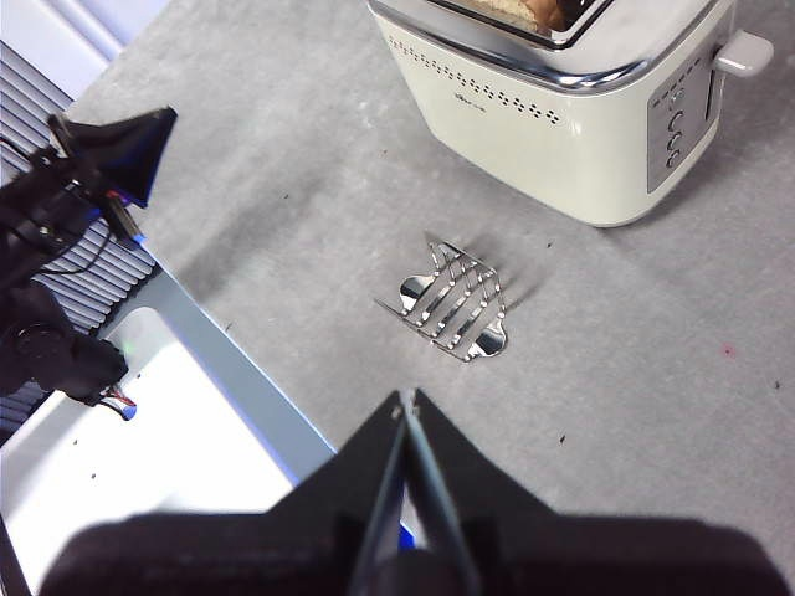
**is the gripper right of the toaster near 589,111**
Nope.

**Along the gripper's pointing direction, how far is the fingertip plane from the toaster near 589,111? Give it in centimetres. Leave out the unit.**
24.6

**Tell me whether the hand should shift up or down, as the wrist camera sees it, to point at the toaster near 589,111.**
up

